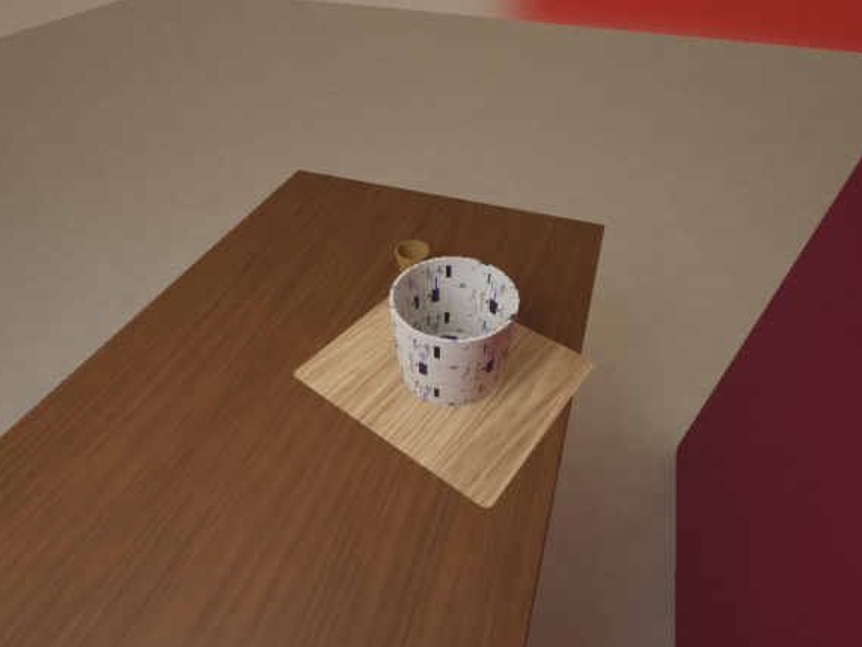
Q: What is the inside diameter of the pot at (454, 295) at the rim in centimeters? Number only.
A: 15.1
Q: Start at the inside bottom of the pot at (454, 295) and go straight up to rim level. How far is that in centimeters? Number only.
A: 12.9
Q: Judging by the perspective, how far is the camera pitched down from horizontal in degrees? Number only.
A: 44
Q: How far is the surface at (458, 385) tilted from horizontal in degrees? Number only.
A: 85
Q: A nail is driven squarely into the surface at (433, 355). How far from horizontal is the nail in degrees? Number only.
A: 2
